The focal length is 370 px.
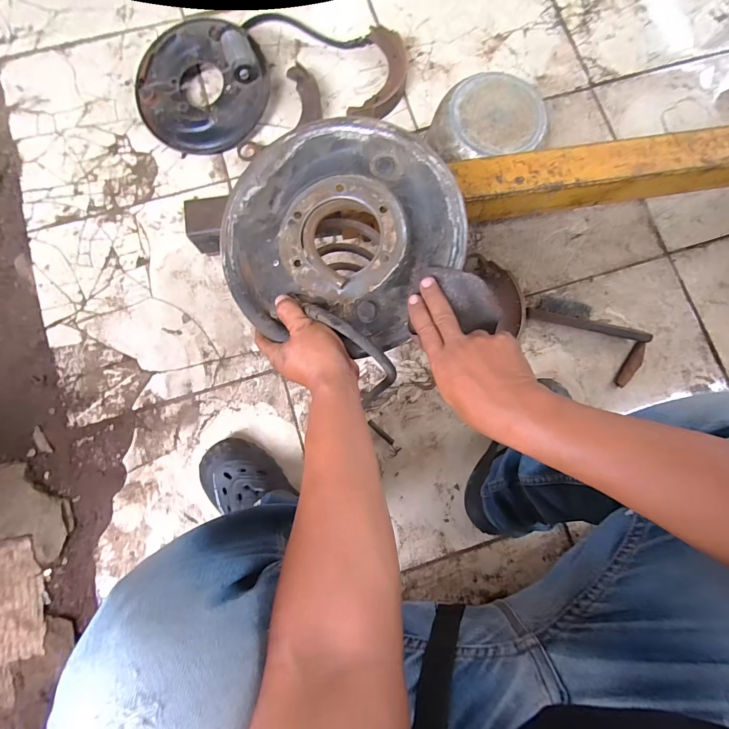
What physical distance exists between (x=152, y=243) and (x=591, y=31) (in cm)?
103.3

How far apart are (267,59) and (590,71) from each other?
2.260ft

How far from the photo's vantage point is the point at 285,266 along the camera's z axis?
421mm

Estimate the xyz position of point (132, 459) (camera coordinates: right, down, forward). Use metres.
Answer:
(-0.413, 0.170, 0.659)

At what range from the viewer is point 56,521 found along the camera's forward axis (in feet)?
2.05

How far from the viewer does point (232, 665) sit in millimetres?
209

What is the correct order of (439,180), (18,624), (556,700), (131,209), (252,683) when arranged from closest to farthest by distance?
(252,683)
(556,700)
(439,180)
(18,624)
(131,209)

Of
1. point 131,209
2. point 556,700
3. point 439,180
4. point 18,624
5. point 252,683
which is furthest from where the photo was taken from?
point 131,209

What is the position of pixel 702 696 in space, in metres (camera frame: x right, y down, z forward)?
(0.240, 0.236, 0.261)

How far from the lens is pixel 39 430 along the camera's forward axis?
663mm

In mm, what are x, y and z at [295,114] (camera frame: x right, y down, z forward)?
(-139, -509, 756)

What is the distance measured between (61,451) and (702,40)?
5.012ft

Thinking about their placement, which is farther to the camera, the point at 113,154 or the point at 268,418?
the point at 113,154

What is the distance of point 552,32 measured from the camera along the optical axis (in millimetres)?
806

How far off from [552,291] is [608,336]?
0.13 meters

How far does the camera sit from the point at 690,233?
0.75 metres

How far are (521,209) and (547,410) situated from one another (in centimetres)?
46.1

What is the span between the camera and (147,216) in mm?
728

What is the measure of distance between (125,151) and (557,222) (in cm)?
88.3

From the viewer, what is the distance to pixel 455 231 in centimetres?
39.7

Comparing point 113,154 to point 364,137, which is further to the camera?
point 113,154

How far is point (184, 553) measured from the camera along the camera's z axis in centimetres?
29.9
